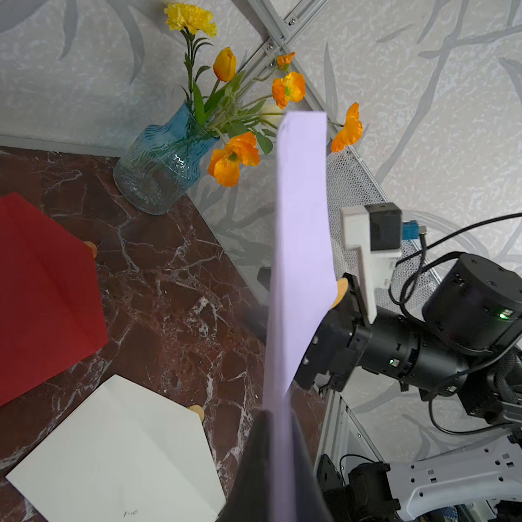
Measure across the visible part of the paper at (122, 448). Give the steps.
Actual size ~ 20.9 cm
Edge pixels: (35, 448), (209, 448)
Apparent size = 209 - 35 = 174 px
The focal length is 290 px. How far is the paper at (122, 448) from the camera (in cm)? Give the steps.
Distance = focal length * actual size / apparent size = 290 * 20.9 / 174 = 34.8 cm
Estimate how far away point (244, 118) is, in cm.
49.9
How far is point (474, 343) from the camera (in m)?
0.239
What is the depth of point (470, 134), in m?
0.611
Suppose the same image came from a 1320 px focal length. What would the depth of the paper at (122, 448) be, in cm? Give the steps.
Distance = focal length * actual size / apparent size = 1320 * 20.9 / 174 = 158.6 cm
